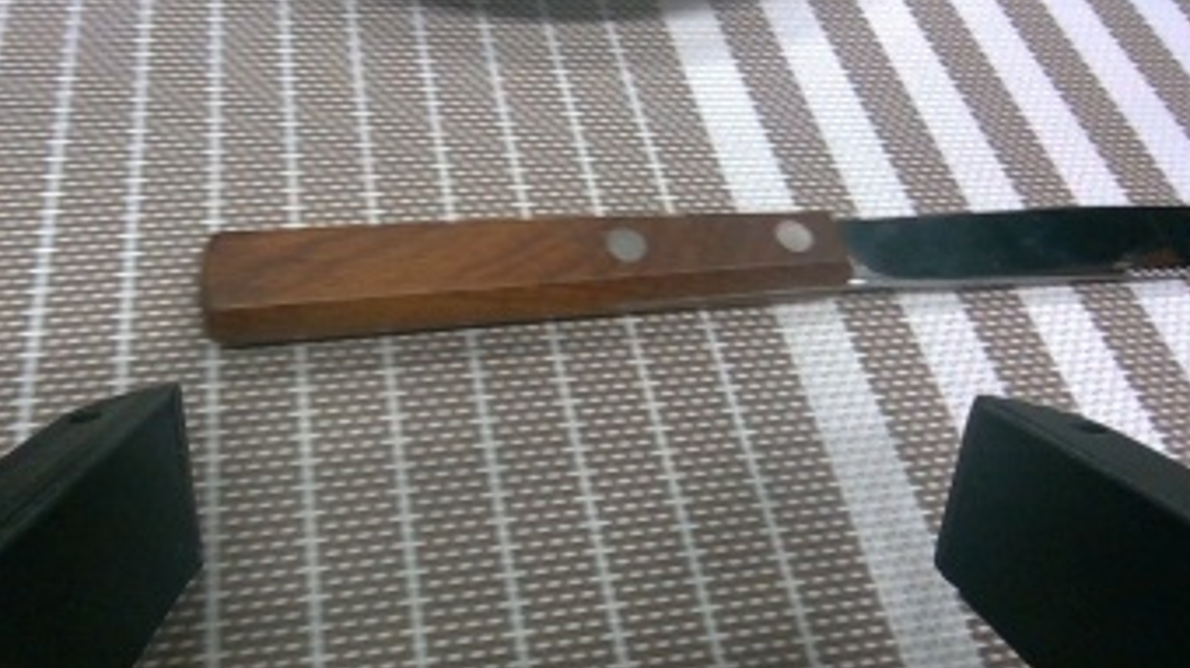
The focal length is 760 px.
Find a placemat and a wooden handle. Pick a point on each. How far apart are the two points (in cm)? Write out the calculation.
Placemat: at (572, 592), depth ~ 10.1 cm
Wooden handle: at (418, 278), depth ~ 10.9 cm
Offset in the image plane ~ 4.8 cm
Depth offset = 10.9 - 10.1 = 0.8 cm
Total distance = sqrt(offset in the image plane**2 + depth offset**2) = sqrt(4.8**2 + 0.8**2) = 4.9 cm
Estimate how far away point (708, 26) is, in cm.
15.6
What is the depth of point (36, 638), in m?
0.06
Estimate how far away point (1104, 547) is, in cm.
6.8
